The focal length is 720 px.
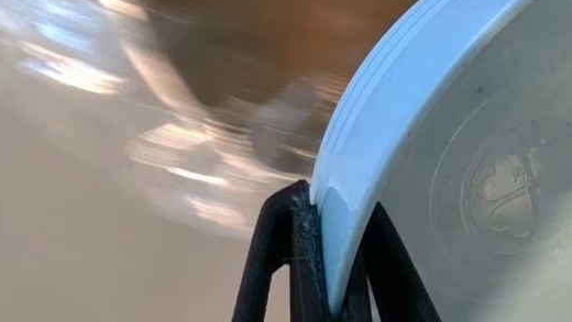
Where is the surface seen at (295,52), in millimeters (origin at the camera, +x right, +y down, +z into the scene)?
(3, -42, 288)

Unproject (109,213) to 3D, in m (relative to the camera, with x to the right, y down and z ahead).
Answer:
(-0.093, 0.028, 0.372)

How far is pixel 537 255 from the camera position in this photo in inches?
7.53

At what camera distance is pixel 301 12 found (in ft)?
0.976

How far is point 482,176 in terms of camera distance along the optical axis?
0.181 metres

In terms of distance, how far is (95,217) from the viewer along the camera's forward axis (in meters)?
0.366

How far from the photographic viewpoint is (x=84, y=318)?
13.04 inches

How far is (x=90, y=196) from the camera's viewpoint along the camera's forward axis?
37.0cm

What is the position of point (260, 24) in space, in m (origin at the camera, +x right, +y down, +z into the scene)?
(-0.011, -0.053, 0.290)

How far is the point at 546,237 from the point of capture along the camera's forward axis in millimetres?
190

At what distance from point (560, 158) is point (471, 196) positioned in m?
0.023

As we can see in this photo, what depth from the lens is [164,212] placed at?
0.398 meters

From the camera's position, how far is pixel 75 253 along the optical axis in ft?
1.138
